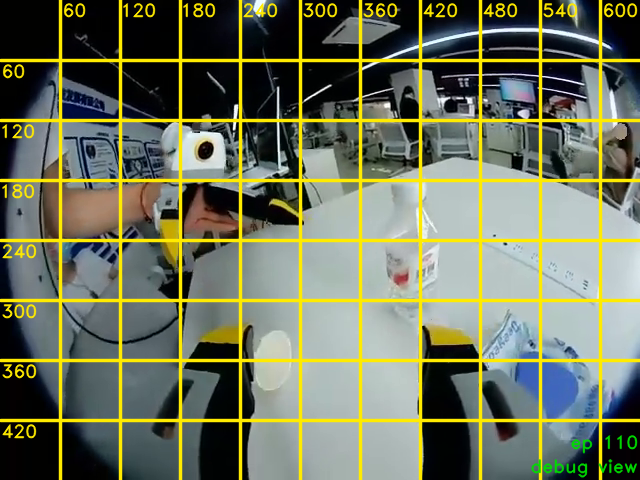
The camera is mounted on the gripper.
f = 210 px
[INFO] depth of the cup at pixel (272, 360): 19 cm
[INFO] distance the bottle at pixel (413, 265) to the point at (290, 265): 28 cm
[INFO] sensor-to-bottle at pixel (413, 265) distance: 19 cm
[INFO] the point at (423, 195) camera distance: 18 cm
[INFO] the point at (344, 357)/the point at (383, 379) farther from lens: the point at (344, 357)
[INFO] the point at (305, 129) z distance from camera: 493 cm
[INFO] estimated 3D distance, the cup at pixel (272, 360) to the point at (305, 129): 553 cm
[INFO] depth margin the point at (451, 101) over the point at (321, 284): 188 cm
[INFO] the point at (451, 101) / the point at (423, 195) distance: 318 cm
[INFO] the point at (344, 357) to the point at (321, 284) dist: 15 cm
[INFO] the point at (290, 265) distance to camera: 42 cm
